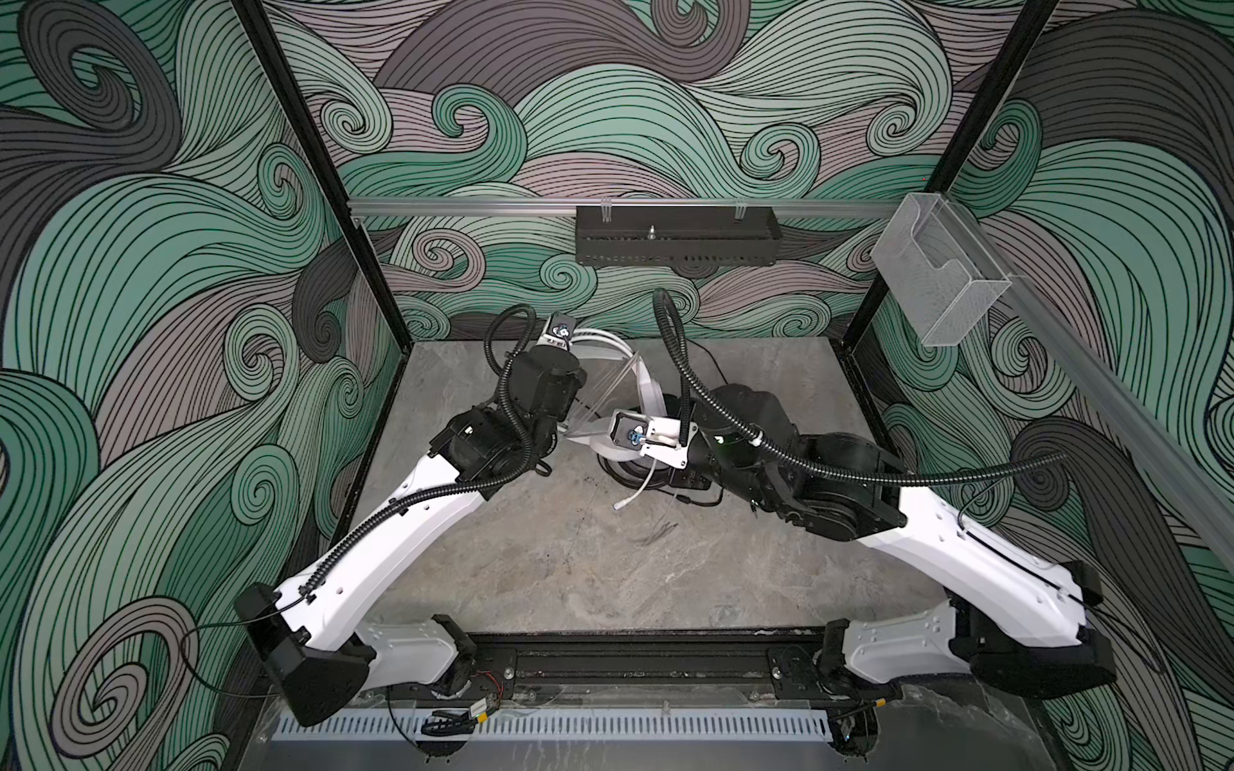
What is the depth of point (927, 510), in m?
0.390
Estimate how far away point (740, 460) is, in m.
0.409
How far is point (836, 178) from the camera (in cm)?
95.7
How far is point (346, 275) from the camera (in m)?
1.014
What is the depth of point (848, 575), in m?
0.855
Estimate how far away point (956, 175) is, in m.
0.917
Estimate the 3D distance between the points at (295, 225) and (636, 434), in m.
0.787
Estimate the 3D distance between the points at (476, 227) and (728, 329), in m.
0.698
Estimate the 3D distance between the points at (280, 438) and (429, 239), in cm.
51.6
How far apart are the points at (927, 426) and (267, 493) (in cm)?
127.6
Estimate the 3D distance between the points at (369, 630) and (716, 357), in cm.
95.3
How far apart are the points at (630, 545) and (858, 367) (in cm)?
81.6
